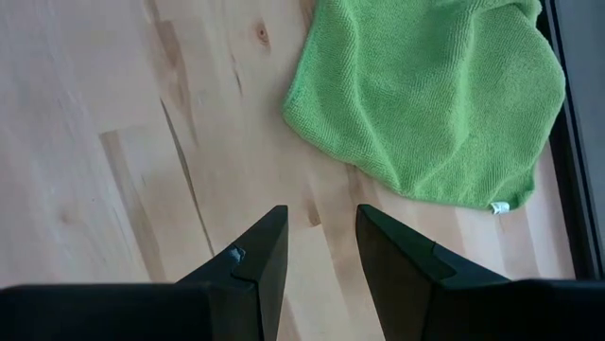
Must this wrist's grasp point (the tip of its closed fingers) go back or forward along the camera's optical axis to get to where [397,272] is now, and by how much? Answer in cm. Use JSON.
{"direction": "back", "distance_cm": 3.4}

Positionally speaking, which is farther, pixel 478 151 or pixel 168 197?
pixel 478 151

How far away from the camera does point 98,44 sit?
0.661ft

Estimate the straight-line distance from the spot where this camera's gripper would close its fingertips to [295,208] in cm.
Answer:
13.6

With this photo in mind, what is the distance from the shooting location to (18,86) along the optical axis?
18.9cm

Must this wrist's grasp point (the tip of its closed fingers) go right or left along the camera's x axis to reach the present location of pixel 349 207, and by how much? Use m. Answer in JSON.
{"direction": "right", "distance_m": 0.030}

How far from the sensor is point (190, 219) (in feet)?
0.724

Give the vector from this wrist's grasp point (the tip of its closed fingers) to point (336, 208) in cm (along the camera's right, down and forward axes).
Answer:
(1.9, 1.3, 14.6)

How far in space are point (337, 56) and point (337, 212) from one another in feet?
0.407

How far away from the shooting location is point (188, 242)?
22.0 cm

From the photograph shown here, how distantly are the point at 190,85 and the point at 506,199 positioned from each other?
0.307 meters

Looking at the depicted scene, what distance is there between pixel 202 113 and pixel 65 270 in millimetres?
136

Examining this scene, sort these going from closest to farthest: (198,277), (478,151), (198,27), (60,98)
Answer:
(198,277)
(60,98)
(198,27)
(478,151)

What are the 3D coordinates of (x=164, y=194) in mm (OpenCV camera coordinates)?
(-96, 17, 215)

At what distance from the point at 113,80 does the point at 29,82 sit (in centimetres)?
4.7

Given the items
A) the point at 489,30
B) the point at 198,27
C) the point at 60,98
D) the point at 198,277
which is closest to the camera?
the point at 198,277

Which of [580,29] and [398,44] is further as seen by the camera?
[580,29]

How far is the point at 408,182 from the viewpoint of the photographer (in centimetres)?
26.3

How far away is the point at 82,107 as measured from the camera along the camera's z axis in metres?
0.199

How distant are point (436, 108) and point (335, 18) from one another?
108mm

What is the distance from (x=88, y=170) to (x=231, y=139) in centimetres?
9.5

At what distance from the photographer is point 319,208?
0.821 ft

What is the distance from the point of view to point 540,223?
1.071ft

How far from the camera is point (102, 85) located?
203mm

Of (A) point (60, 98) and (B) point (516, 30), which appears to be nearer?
(A) point (60, 98)

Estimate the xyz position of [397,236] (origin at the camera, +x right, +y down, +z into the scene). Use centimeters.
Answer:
(2.5, 1.7, 8.0)

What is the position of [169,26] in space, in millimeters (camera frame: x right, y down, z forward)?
(-92, -101, 214)
